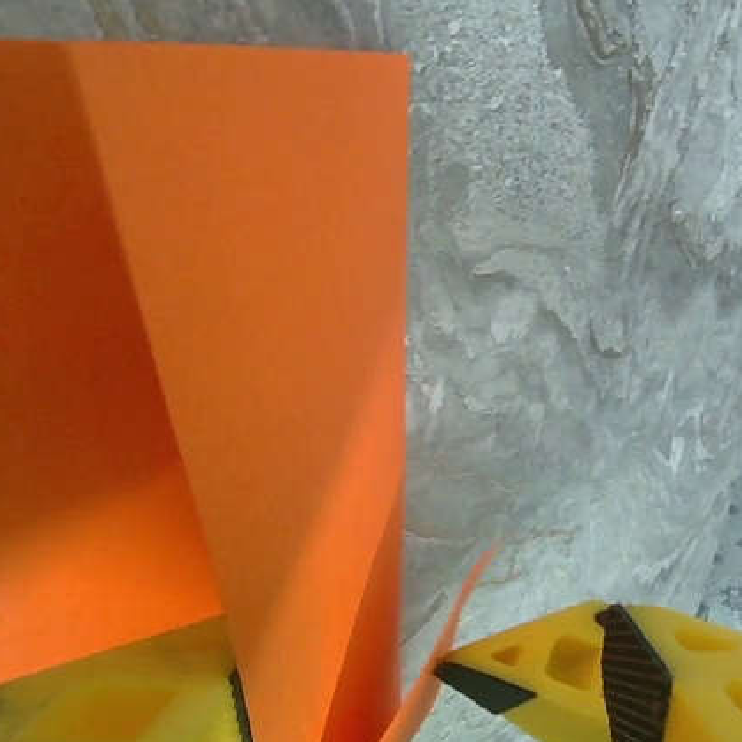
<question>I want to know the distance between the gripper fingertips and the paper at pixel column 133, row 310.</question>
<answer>6.2 centimetres</answer>
